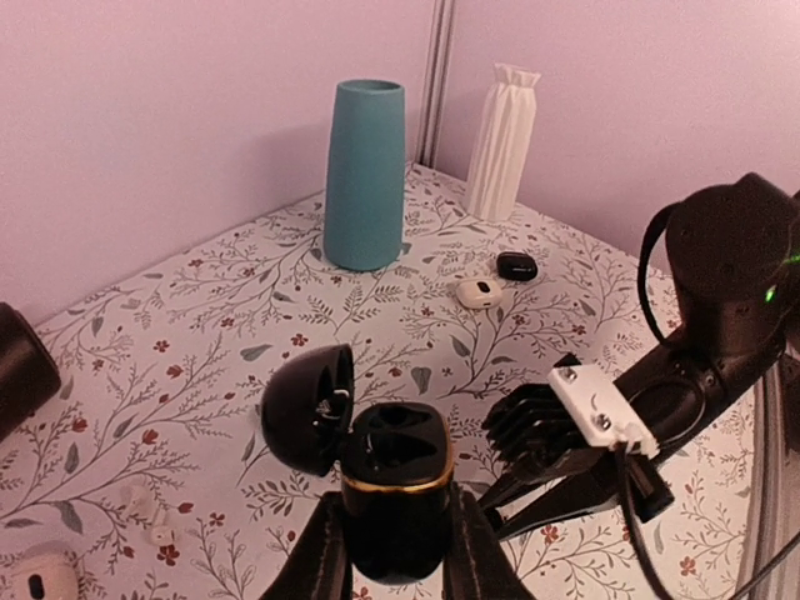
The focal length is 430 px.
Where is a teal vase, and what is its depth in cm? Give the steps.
Pixel: (363, 230)
Edges: (361, 270), (367, 80)
Apparent span = √((367 − 361)² + (270 − 80)²) = 190 px
Real span ≈ 22.0 cm
Depth = focal length × real span ÷ apparent span = 430 × 22.0 ÷ 190 = 49.8 cm
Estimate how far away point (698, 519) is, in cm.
27.5
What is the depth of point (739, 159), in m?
0.48
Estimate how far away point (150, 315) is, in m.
0.41
